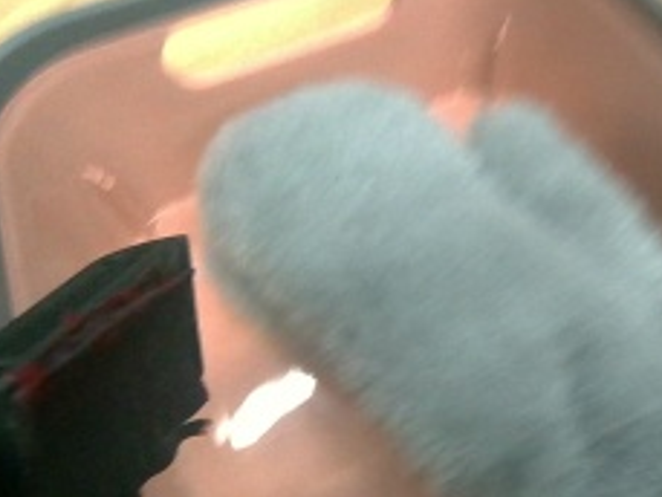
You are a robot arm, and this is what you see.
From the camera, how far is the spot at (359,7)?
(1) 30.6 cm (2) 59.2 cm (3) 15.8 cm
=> 1
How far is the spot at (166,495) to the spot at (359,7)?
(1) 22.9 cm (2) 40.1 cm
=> 1
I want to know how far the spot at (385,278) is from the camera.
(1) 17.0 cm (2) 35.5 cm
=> 1
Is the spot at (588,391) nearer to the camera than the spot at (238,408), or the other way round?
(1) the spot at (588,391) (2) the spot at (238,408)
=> 1
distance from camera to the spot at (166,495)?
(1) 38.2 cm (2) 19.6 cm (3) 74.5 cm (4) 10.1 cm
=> 2
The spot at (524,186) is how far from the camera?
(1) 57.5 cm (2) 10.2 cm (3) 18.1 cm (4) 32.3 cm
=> 3
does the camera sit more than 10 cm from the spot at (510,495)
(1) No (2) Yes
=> 2
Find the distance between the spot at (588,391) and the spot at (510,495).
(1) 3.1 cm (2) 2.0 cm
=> 1
